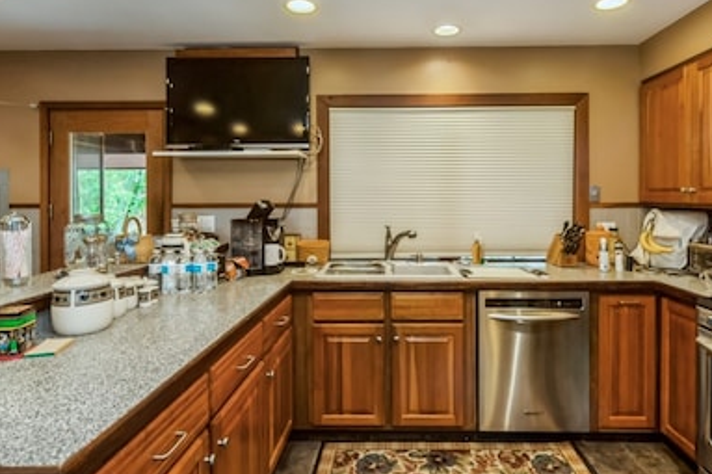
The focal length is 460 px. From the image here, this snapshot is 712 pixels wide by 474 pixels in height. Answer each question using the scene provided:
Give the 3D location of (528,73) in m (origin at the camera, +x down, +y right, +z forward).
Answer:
(-1.17, 1.25, 3.11)

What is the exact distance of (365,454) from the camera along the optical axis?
8.79 feet

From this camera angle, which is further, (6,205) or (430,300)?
(6,205)

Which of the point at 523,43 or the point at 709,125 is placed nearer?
the point at 709,125

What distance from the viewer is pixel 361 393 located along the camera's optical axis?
277 cm

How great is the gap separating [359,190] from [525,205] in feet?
3.93

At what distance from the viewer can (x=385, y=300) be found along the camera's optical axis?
8.90 feet

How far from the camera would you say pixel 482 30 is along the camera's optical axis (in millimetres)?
2780

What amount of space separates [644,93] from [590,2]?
102 centimetres

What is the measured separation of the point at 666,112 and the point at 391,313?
7.06 ft

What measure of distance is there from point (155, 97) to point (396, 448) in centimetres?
283

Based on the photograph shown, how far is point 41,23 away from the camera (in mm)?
2819

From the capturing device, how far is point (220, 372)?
5.36 ft

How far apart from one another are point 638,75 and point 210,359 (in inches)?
129

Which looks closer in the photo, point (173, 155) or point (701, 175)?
point (701, 175)

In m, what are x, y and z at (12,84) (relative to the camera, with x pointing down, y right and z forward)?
(-1.12, -2.46, 3.37)

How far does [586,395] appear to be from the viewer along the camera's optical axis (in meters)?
2.66

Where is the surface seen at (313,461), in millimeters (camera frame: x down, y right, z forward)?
(1188, -213, 2624)

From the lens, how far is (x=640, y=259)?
2938 millimetres

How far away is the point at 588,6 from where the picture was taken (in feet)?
7.84

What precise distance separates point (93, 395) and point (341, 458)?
1785 millimetres
